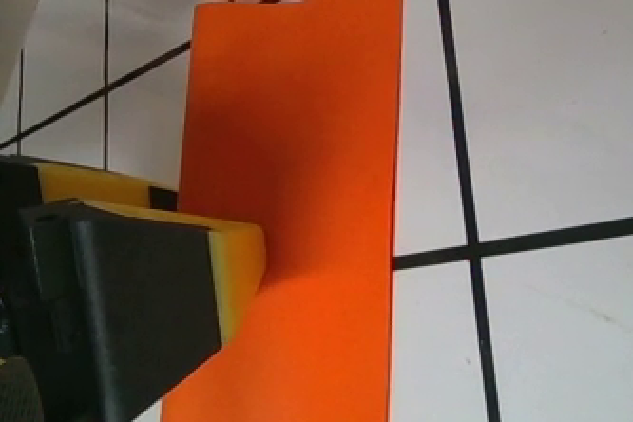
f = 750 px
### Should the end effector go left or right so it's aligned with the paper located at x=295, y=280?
left

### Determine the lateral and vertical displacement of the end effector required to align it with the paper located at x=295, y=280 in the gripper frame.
left: 3.0 cm, down: 8.3 cm

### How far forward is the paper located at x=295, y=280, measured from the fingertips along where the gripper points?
12.6 cm

